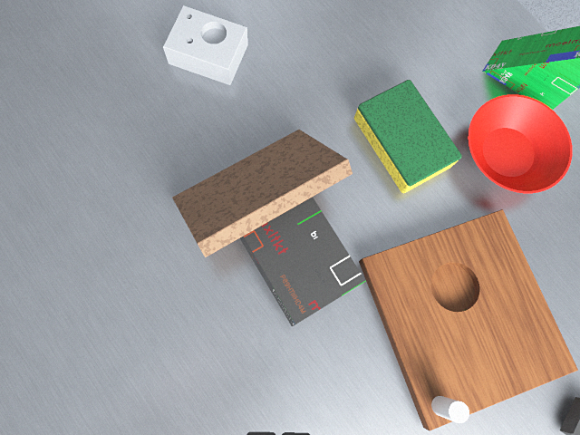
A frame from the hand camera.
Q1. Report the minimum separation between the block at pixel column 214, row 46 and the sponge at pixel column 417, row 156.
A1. About 120 mm

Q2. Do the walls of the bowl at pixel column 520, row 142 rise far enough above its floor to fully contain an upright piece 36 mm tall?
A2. No

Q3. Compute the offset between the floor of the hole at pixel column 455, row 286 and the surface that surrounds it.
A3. About 11 mm

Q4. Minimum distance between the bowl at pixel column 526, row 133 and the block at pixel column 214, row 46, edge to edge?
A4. About 218 mm

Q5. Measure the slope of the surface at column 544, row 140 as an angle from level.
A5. About 45°

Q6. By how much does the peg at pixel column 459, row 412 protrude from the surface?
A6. About 37 mm

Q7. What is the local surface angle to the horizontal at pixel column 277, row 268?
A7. About 0°

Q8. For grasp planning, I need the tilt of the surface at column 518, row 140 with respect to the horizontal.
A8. About 0°

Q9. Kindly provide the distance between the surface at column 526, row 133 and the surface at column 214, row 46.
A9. About 299 mm

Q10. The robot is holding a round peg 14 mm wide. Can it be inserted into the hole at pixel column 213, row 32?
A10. Yes

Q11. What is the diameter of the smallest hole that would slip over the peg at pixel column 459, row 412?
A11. About 15 mm

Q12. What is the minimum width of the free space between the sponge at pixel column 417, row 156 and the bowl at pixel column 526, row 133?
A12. About 8 mm

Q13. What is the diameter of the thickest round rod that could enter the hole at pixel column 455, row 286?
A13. About 41 mm

